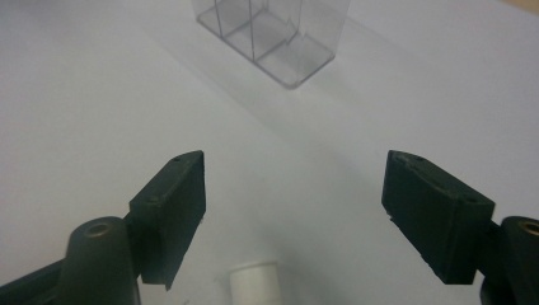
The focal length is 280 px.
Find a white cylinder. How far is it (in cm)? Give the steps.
Location: (253, 277)
Endpoints: (230, 283), (277, 283)
Apparent size = 277 − 230 = 47 px
Actual size ≈ 2.4 cm
Distance = focal length × actual size / apparent size = 280 × 2.4 / 47 = 14.3 cm
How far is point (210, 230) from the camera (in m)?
0.165
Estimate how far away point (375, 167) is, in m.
0.186
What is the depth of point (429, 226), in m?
0.076
